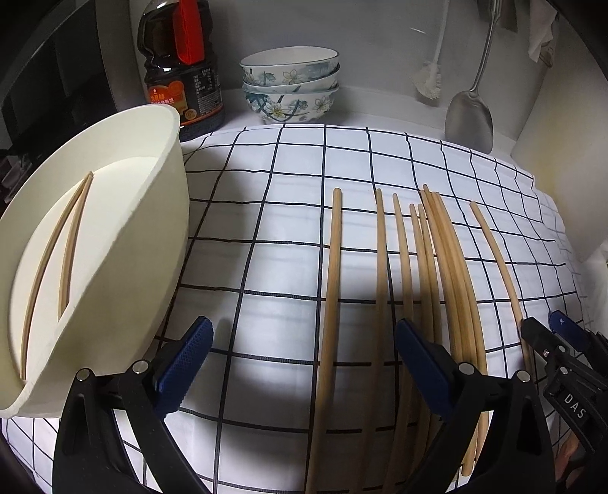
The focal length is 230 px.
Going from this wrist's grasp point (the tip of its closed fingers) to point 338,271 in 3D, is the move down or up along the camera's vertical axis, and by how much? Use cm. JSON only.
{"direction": "up", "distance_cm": 2.3}

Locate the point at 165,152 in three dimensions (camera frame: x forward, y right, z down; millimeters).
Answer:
(88, -65, -47)

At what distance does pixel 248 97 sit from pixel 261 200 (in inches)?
5.76

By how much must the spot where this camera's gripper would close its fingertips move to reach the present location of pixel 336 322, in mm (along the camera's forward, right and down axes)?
(2, 19, 5)

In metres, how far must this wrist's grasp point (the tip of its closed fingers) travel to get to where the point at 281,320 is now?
0.014

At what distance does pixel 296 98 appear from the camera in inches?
8.14

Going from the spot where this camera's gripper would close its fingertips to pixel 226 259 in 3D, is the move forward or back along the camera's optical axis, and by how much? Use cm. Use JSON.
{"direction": "forward", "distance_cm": 2.3}

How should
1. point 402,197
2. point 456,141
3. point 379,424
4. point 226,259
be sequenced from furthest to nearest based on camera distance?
point 456,141 → point 402,197 → point 226,259 → point 379,424

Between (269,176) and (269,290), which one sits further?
(269,176)

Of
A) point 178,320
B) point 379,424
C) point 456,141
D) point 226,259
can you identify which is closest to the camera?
point 379,424

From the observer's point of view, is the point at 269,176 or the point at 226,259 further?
the point at 269,176

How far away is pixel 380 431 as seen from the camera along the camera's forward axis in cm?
9.5

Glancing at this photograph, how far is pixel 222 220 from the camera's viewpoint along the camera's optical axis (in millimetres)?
173

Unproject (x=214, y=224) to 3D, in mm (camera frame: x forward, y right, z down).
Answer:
(171, -70, -23)

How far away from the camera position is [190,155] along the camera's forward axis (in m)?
0.218

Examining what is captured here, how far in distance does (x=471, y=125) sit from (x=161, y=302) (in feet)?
1.253

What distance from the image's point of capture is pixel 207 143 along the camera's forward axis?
0.753ft

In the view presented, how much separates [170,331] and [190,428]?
6.0cm

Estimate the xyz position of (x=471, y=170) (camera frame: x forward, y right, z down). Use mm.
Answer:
(220, 207, -104)

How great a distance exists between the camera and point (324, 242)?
16.4 cm

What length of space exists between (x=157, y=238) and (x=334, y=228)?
0.394 ft

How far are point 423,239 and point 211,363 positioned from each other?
173 mm

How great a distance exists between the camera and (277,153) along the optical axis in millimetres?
212

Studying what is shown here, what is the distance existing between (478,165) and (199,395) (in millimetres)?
362

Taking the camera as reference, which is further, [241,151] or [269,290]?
[241,151]

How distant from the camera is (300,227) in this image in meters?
0.171

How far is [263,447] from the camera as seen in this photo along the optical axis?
89 millimetres
